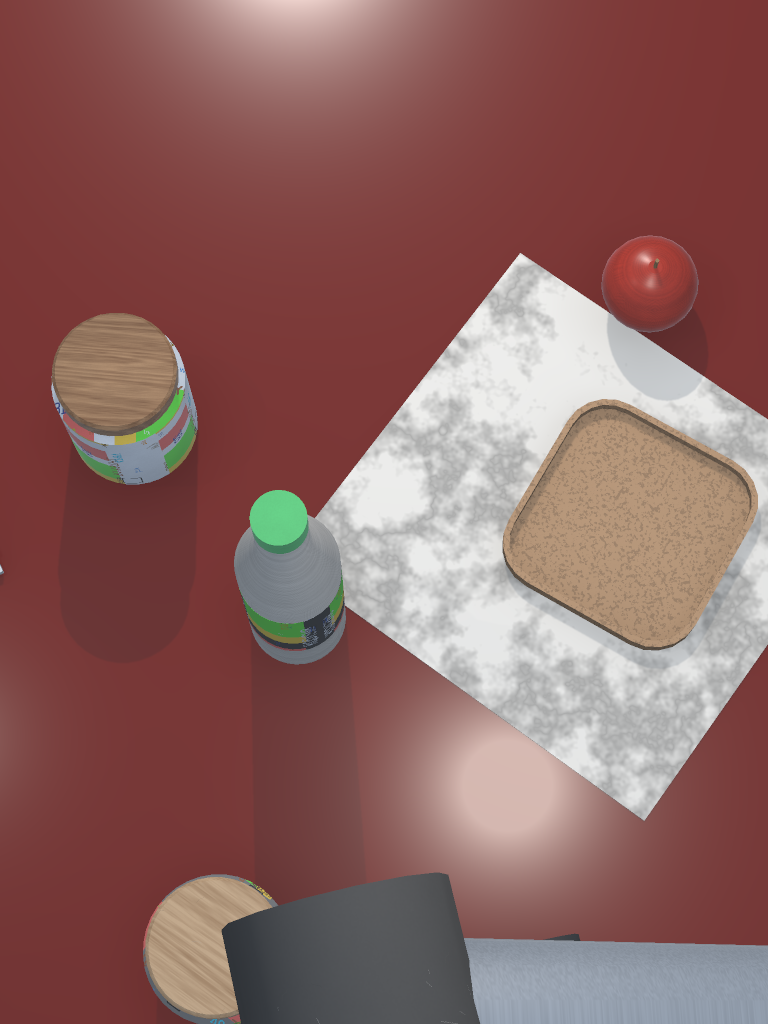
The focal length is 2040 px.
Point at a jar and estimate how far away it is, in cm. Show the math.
Position in the image: (198, 946)
Edges: (181, 1016), (225, 875)
Size in pixels = √((225 − 181)² + (1016 − 875)²) = 148 px
Actual size ≈ 8.2 cm
Distance from the camera = focal length × actual size / size in pixels = 2040 × 8.2 / 148 = 113.0 cm
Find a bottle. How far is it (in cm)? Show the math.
Position in the image: (290, 580)
Edges: (239, 589), (340, 564)
Size in pixels = √((340 − 239)² + (589 − 564)²) = 104 px
Actual size ≈ 5.8 cm
Distance from the camera = focal length × actual size / size in pixels = 2040 × 5.8 / 104 = 113.8 cm
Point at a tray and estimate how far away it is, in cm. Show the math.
Position in the image: (630, 524)
Edges: (537, 471), (722, 576)
Size in pixels = √((722 − 537)² + (576 − 471)²) = 213 px
Actual size ≈ 13.3 cm
Distance from the camera = focal length × actual size / size in pixels = 2040 × 13.3 / 213 = 127.4 cm
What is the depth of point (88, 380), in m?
1.210
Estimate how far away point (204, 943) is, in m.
1.130
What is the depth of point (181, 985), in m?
1.124
